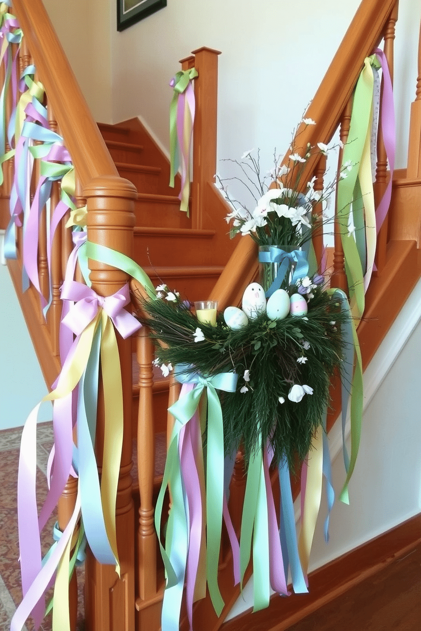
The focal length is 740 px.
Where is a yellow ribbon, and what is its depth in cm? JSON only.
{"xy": [312, 499], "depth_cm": 153.4}
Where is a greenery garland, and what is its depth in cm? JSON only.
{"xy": [259, 368], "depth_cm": 133.5}
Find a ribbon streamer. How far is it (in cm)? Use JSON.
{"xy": [181, 131], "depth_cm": 260.2}
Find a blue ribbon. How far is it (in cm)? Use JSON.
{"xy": [290, 529], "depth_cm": 150.8}
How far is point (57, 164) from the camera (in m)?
1.62
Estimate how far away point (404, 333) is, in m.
1.89
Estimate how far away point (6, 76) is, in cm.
198.9
